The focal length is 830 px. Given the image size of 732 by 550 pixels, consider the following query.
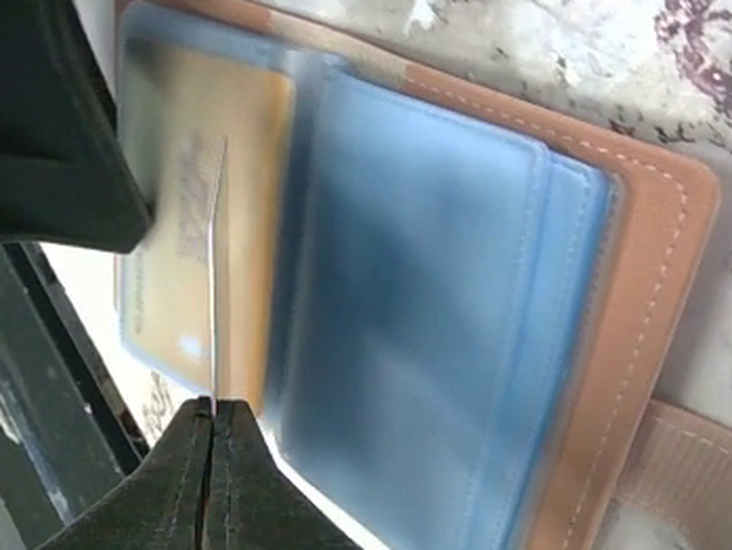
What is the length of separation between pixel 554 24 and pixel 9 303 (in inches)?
10.12

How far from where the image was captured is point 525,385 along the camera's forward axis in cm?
14.0

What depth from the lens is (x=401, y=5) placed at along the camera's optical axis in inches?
6.28

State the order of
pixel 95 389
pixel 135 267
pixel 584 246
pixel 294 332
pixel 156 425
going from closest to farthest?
pixel 584 246 < pixel 294 332 < pixel 135 267 < pixel 156 425 < pixel 95 389

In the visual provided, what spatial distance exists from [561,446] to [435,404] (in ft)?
0.083

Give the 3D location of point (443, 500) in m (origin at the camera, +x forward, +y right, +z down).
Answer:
(0.161, 0.015, 0.044)

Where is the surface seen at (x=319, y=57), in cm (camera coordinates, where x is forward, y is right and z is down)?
(16.4, -0.9, -4.3)

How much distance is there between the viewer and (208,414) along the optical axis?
0.432ft

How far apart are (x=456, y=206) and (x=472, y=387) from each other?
1.26 inches

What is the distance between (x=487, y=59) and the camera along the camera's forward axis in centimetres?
15.1

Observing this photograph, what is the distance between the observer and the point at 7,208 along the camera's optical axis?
0.585ft

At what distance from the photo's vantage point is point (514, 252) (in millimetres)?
136

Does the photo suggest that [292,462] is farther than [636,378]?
Yes

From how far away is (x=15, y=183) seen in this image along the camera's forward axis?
0.174 metres

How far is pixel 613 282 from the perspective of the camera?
0.420 ft

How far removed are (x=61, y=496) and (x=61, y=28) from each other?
0.812 feet

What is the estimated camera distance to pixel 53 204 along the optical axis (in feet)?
0.603

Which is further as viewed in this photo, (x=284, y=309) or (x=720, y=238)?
(x=284, y=309)

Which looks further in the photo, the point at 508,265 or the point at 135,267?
the point at 135,267

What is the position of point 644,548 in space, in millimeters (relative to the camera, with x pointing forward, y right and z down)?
(152, 49, 49)

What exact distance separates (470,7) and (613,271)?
0.181 ft

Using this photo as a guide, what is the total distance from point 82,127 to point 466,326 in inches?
3.56

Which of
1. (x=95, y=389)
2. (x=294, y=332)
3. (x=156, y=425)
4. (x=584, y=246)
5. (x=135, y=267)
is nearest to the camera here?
(x=584, y=246)
